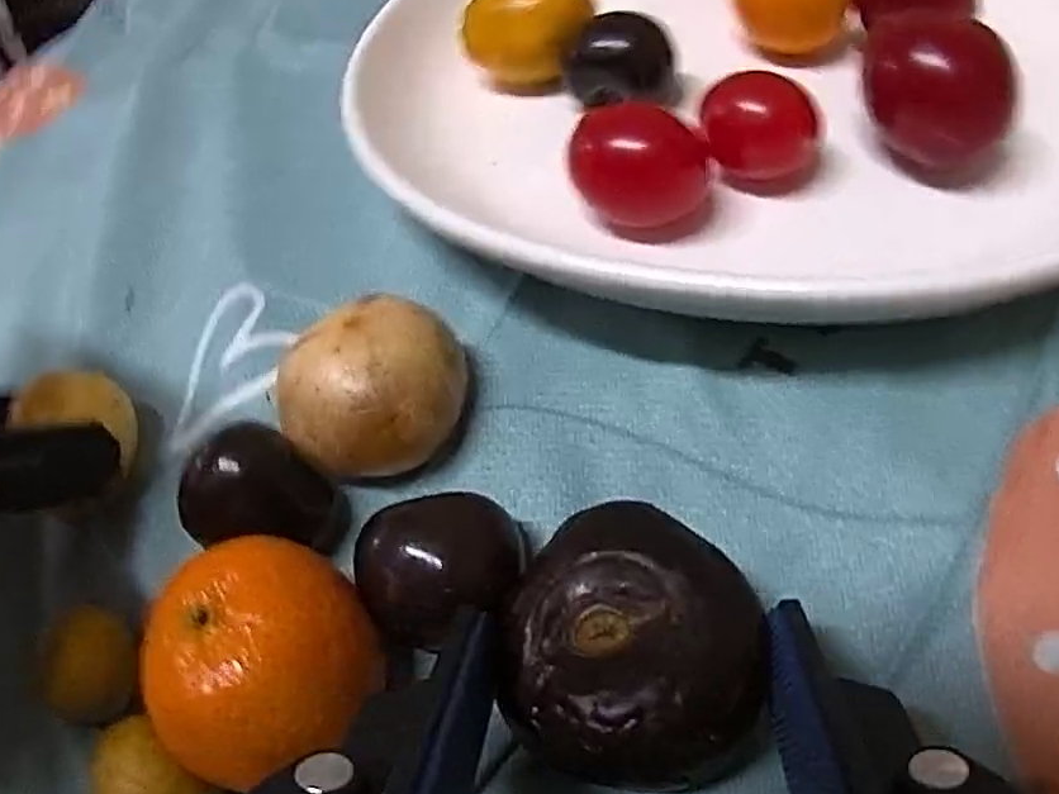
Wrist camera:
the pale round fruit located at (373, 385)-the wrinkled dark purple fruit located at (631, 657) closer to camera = The wrinkled dark purple fruit
